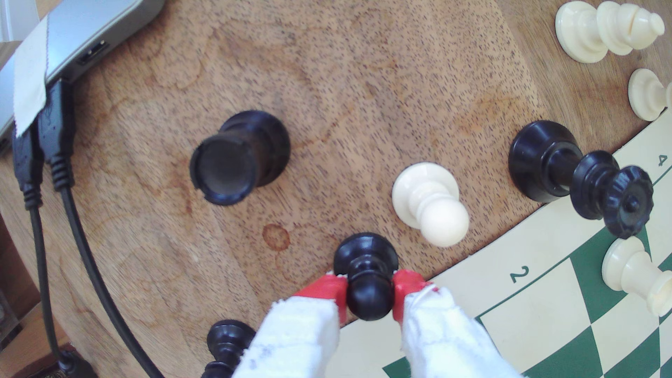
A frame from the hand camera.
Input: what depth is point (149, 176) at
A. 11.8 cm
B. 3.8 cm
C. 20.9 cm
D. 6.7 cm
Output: A
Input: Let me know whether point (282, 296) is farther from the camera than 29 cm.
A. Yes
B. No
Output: B
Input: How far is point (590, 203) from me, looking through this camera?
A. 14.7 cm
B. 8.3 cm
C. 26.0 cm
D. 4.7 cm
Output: B
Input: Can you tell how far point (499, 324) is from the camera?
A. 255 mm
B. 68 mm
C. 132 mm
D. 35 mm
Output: C
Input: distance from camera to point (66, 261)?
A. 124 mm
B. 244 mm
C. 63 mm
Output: A
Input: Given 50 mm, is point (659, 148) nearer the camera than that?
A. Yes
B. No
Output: B
